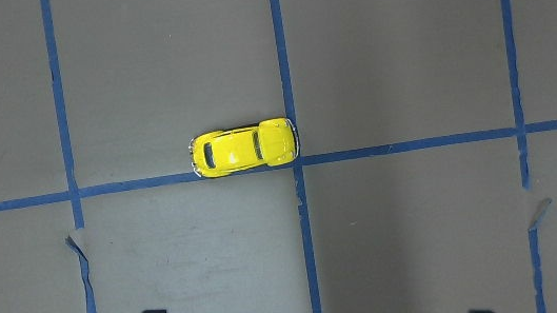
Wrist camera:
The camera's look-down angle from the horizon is 86 degrees.
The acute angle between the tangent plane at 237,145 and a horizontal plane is 7 degrees.
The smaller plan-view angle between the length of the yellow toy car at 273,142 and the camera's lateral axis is 11 degrees.
